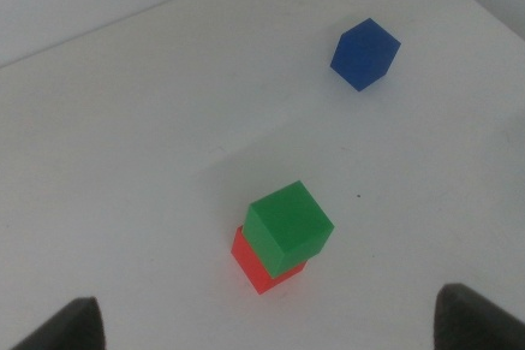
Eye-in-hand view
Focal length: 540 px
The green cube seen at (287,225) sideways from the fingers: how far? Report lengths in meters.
From here, 0.022 meters to the right.
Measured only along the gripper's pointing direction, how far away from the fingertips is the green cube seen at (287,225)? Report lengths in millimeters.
290 millimeters in the pointing direction.
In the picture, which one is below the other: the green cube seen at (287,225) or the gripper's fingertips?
In the picture, the gripper's fingertips are below the green cube seen at (287,225).
